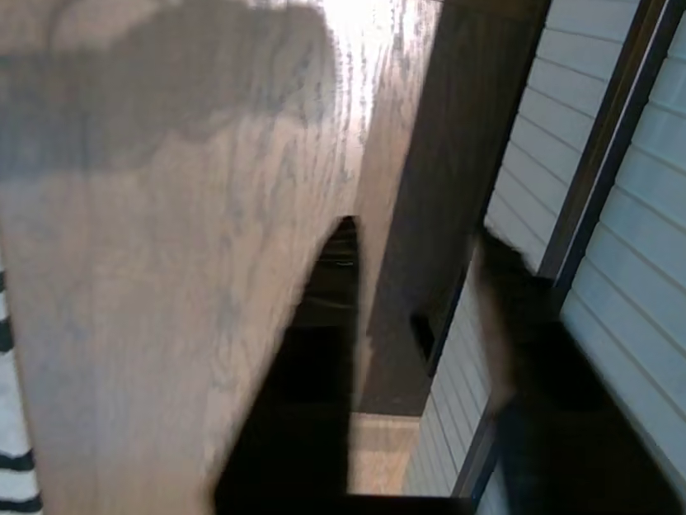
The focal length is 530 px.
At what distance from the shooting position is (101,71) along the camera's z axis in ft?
1.586

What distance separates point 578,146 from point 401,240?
0.289 meters

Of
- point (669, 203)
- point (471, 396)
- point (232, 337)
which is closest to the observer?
point (669, 203)

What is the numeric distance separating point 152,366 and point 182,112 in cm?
29.9

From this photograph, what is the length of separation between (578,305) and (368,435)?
482 millimetres

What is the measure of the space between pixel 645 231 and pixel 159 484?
0.686 meters

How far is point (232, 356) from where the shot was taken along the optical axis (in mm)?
632

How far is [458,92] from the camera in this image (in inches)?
20.42

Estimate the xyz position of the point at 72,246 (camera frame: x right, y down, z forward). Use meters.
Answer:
(-0.275, -0.011, 0.552)

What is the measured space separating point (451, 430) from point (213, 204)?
0.320 metres

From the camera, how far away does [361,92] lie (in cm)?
51.2

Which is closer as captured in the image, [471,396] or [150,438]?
[471,396]

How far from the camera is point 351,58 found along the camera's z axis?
0.497 m

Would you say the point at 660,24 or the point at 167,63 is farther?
the point at 167,63

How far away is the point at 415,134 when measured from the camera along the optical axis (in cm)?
53.4

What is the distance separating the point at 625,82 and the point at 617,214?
0.215ft

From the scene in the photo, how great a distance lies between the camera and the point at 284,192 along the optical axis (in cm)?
55.0

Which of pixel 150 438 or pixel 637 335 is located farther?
pixel 150 438

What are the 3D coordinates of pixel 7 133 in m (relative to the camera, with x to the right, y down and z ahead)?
(-0.305, -0.113, 0.496)

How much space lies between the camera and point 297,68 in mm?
497

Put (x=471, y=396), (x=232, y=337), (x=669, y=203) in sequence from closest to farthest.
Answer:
1. (x=669, y=203)
2. (x=471, y=396)
3. (x=232, y=337)

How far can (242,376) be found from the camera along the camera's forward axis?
0.646 metres

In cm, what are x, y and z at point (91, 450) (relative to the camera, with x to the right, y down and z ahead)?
(-31.5, 24.2, 66.8)
